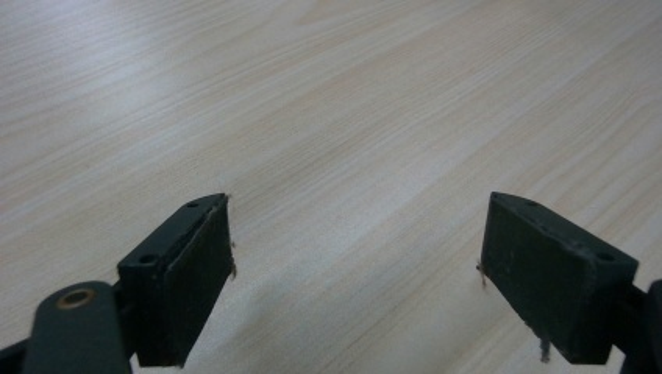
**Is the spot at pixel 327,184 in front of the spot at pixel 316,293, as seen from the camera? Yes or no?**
No.

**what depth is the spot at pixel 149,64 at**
~0.186 metres.

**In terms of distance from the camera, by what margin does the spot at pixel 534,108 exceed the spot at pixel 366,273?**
~0.050 metres.

